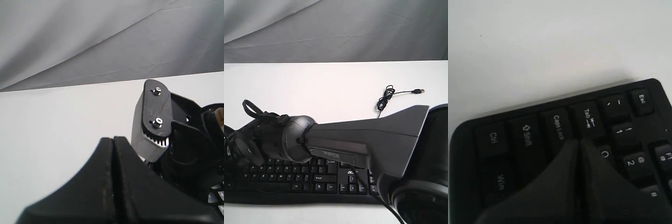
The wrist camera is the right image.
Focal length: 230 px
<question>Operator question: how far should I jog the arm left/right and up/down to center on the keyboard located at x=525, y=135? Roughly is fine.</question>
<answer>Left: 31 mm and up: 9 mm</answer>
<question>What's the depth to the keyboard located at x=525, y=135? Roughly is fine.</question>
<answer>135 mm</answer>
